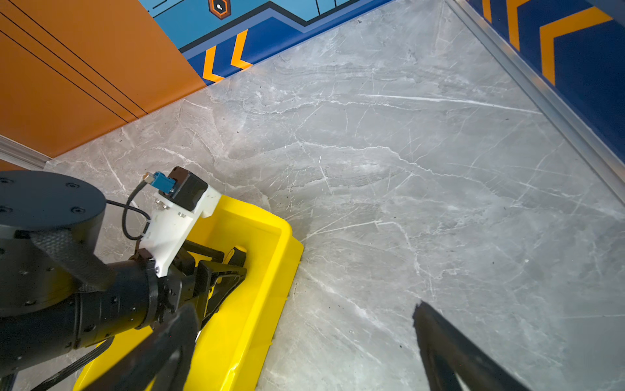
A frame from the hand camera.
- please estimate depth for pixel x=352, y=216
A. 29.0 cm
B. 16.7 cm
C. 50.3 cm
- A
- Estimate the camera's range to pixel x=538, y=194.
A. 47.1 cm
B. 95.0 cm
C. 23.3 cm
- C
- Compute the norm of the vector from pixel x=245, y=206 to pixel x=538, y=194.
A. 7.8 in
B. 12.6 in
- B
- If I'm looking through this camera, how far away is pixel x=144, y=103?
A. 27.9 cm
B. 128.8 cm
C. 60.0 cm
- C
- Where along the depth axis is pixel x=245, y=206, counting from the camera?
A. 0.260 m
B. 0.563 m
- A
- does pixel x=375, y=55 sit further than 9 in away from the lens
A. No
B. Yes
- B
